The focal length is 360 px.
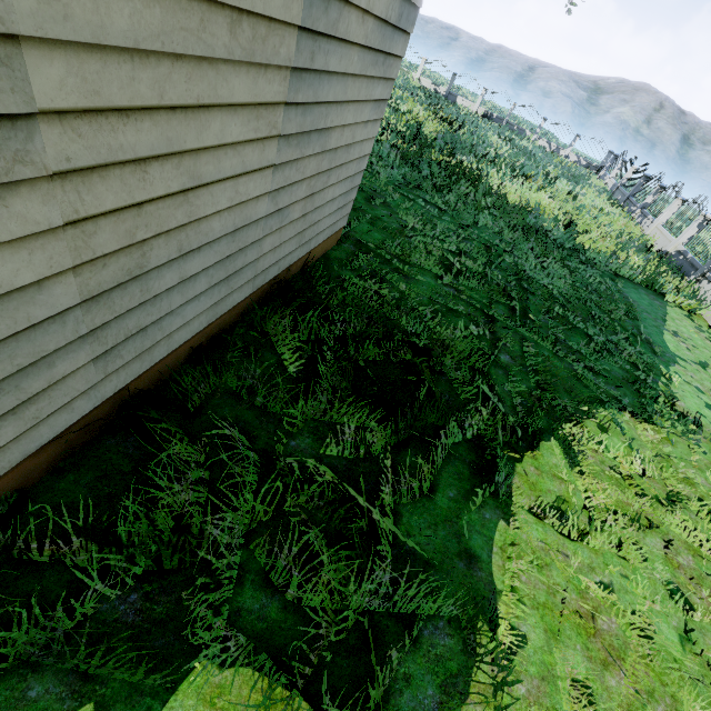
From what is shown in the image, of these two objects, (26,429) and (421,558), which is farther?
(421,558)

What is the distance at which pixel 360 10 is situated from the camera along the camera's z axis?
10.8 ft

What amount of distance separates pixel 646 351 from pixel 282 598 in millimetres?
9411

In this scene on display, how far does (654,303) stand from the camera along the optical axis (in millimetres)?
11227

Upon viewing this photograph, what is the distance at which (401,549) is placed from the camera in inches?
125

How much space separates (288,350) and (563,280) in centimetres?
843

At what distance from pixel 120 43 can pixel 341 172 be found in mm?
3675

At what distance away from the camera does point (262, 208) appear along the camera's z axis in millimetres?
3496

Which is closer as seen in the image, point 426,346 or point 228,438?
point 228,438

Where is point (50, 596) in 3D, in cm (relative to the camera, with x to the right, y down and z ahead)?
(-190, 150, 222)

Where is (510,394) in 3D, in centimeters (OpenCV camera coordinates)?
(231, 59, 530)

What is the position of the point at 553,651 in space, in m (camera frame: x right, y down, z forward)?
(1.68, 2.51, 3.01)

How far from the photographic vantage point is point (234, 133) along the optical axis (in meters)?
2.59

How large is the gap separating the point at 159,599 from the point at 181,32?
337 cm

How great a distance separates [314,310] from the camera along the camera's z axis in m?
5.09

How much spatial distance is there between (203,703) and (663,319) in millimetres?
13336

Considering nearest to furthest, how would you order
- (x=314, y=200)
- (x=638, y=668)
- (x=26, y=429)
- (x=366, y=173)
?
(x=26, y=429) < (x=638, y=668) < (x=314, y=200) < (x=366, y=173)

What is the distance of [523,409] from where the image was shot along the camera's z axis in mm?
5055

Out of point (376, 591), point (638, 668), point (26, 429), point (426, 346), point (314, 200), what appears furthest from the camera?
point (426, 346)

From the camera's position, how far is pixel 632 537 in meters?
4.02

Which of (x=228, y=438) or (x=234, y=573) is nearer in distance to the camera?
(x=234, y=573)

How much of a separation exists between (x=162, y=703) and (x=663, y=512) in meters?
5.80

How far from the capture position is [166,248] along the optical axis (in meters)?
2.54
